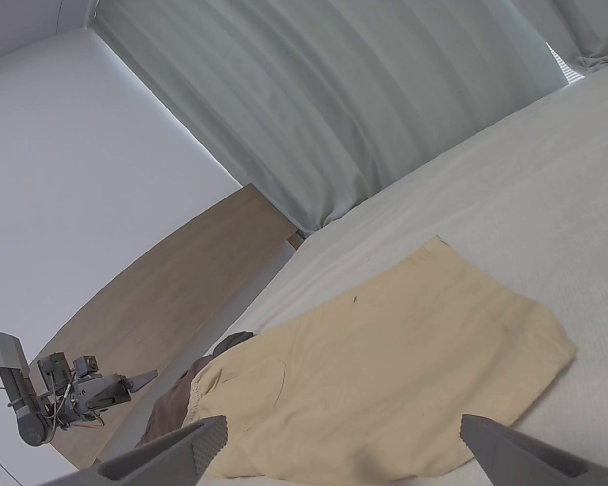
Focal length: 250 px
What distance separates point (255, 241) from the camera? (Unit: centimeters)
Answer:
The depth is 132.6 cm.
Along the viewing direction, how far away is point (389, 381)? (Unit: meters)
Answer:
About 0.164 m.
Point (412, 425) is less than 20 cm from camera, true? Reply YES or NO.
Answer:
YES
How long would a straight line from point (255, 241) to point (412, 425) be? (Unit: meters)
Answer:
Roughly 1.258 m in a straight line.
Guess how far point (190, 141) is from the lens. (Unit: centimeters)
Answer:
About 146.4 cm from the camera.
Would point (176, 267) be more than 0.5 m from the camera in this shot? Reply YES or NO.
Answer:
YES
